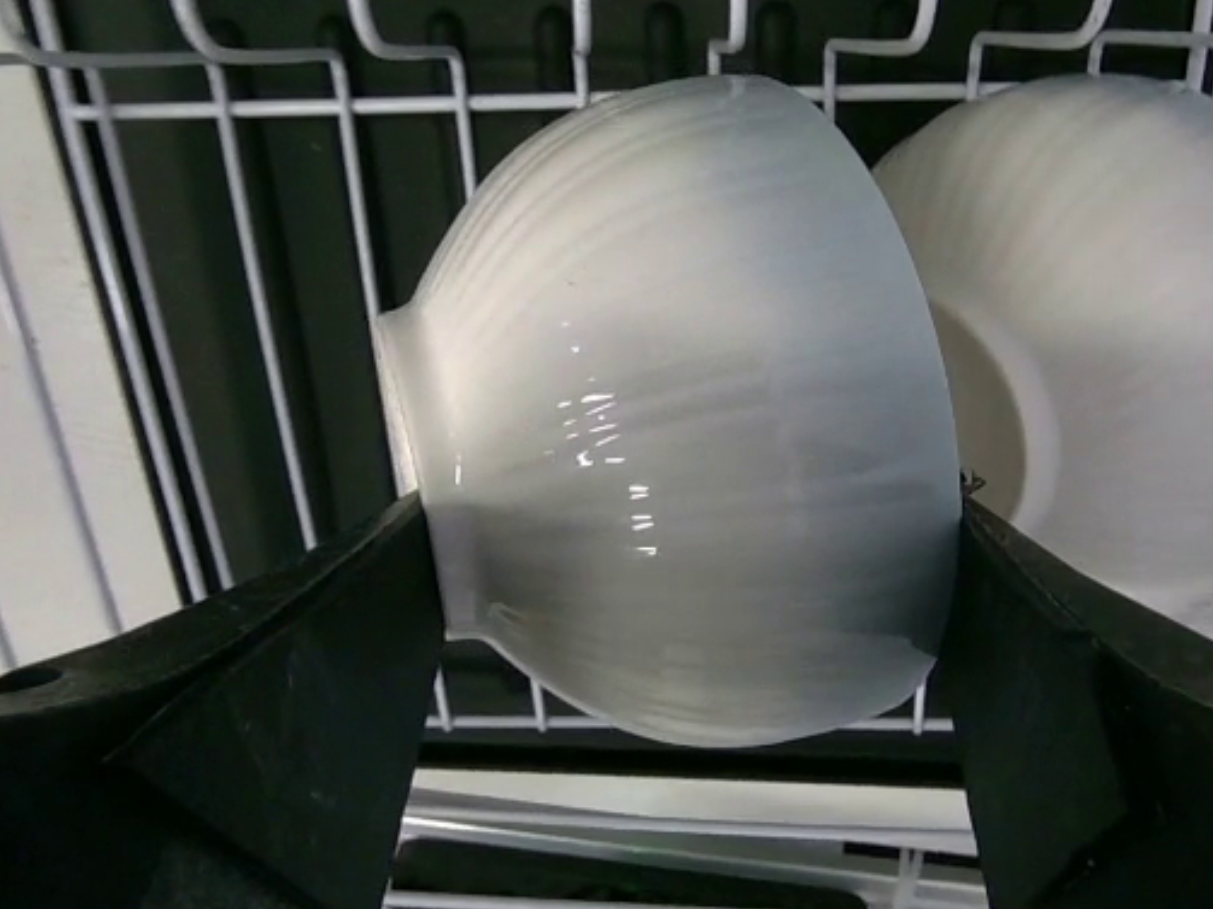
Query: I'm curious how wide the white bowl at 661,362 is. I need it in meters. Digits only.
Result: 0.073
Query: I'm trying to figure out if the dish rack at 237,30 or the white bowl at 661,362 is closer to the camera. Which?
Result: white bowl
